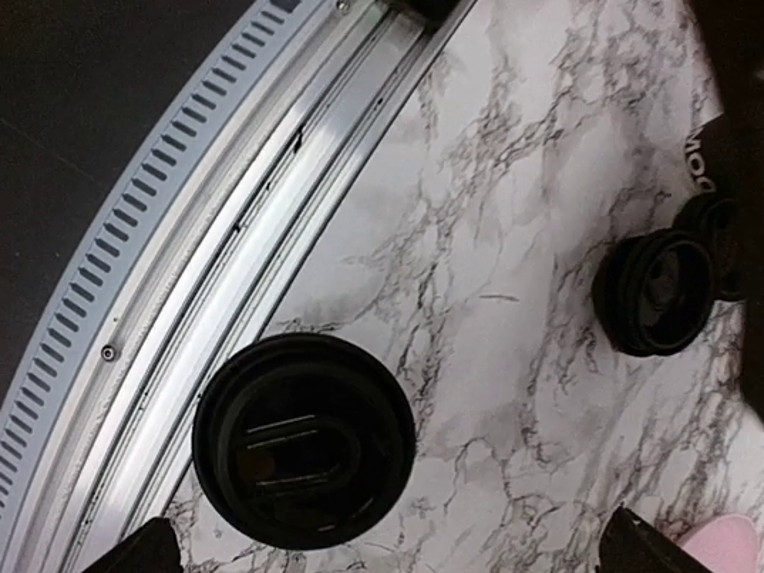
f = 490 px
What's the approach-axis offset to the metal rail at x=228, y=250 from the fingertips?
0.207 m

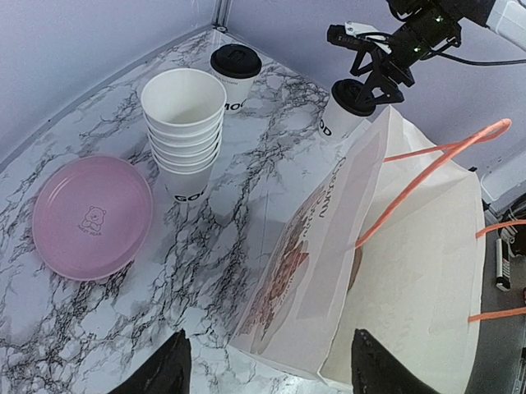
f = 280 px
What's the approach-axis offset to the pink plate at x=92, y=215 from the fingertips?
0.258 m

